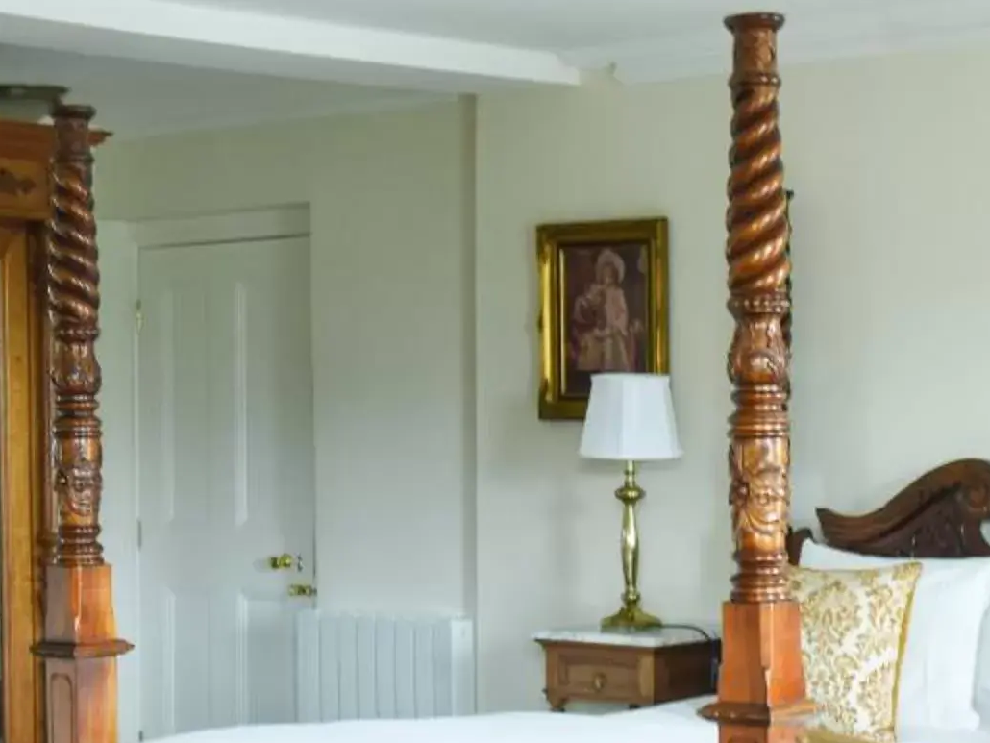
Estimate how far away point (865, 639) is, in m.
5.30
